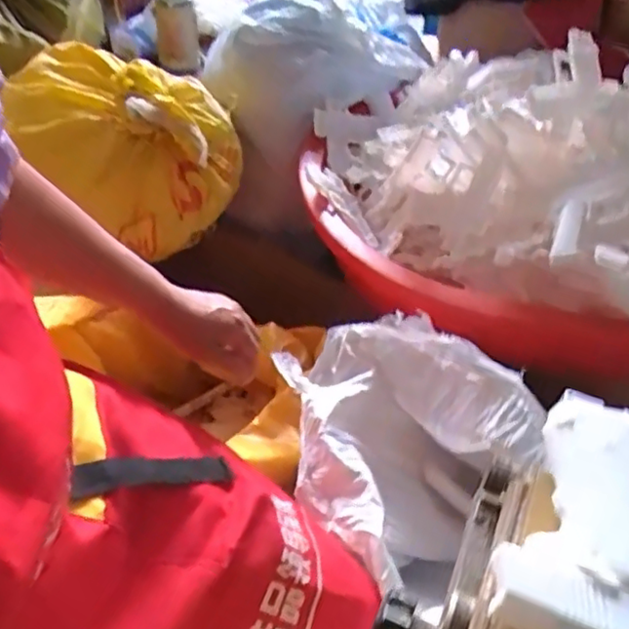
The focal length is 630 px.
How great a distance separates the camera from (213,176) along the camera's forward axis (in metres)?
0.969

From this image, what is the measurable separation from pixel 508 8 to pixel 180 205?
2.325 ft

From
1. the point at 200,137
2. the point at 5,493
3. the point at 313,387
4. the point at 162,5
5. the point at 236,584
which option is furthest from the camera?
the point at 162,5

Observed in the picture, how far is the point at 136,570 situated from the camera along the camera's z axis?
0.444 meters

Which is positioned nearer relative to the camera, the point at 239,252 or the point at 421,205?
the point at 421,205

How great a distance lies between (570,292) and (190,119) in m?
0.576

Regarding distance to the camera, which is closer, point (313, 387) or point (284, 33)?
point (313, 387)

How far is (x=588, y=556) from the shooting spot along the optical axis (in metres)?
0.236

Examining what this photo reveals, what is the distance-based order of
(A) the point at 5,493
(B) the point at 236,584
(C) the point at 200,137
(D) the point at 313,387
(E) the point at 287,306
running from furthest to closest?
1. (E) the point at 287,306
2. (C) the point at 200,137
3. (D) the point at 313,387
4. (B) the point at 236,584
5. (A) the point at 5,493

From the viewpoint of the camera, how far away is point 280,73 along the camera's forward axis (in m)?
1.043

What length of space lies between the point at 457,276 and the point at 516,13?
60.2 centimetres

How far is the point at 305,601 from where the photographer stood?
0.523 metres

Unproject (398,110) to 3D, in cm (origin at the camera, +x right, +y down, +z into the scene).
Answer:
(14.6, -35.4, 111.1)

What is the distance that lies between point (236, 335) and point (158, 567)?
0.740ft

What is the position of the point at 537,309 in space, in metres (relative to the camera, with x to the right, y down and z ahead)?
(0.273, -0.006, 0.769)

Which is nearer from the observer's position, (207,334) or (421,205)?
(207,334)

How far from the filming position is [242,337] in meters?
0.609

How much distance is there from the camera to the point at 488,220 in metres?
0.843

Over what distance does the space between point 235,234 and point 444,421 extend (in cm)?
66.3

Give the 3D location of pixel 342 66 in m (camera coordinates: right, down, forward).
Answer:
(0.049, -0.424, 1.098)

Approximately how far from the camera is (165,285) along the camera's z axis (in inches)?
22.85

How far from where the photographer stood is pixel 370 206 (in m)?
0.967

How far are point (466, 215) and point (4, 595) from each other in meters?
0.754
